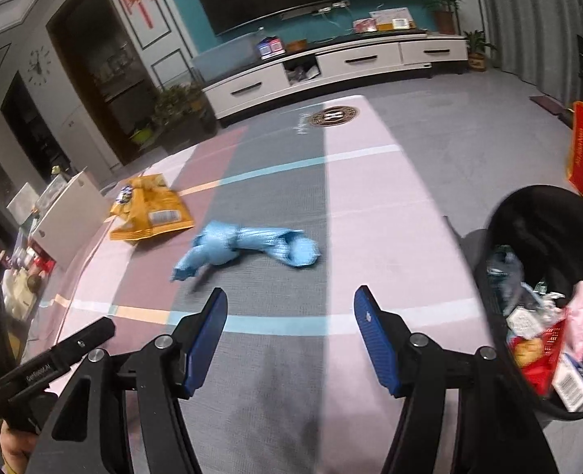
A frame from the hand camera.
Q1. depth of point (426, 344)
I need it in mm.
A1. Point (426, 344) sits about 71 mm away.

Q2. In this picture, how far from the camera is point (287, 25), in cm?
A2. Point (287, 25) sits about 140.0 cm away.

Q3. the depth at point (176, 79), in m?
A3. 1.701 m.

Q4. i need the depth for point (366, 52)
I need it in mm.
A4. Approximately 1327 mm.

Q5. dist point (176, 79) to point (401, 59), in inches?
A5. Roughly 71.7 in.

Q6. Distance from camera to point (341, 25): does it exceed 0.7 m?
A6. yes

